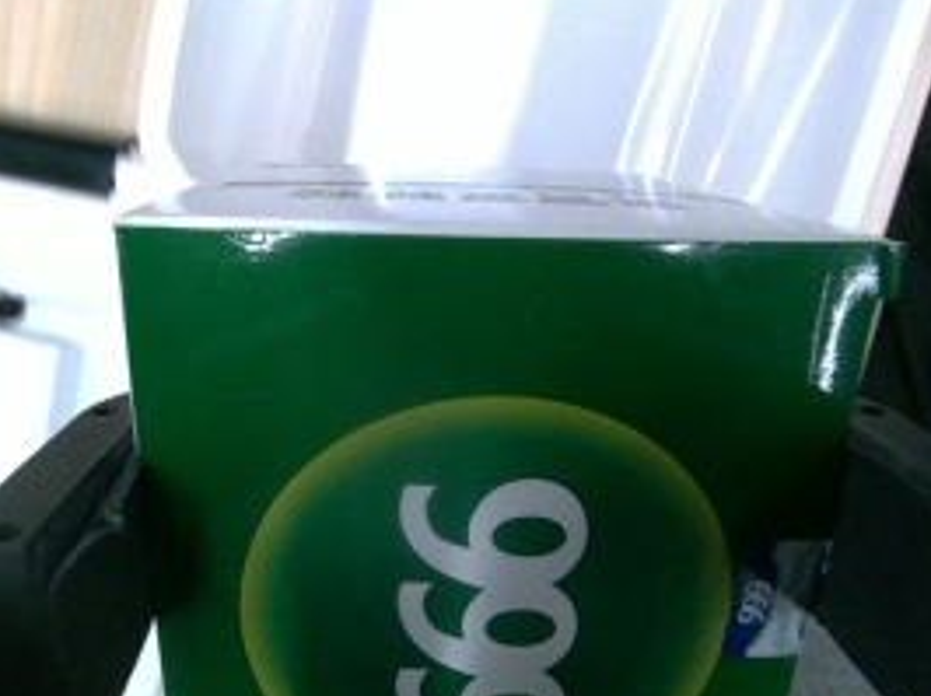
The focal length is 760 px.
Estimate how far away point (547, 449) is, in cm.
7.6
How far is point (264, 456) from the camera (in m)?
0.08
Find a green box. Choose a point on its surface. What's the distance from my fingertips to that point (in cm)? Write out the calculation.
Where the fingertips would meet: pixel (464, 428), depth ≈ 11.4 cm
Green box: pixel (495, 382), depth ≈ 7.5 cm
Ahead = object depth − fingertip depth = 7.5 − 11.4 = -3.9 cm
Right of the fingertips ≈ 0.0 cm
Down from the fingertips ≈ -0.7 cm
Straight-line distance = √(ahead² + right² + down²) = √((-3.9)² + 0.0² + (-0.7)²) = 4.0 cm
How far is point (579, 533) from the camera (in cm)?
7.9
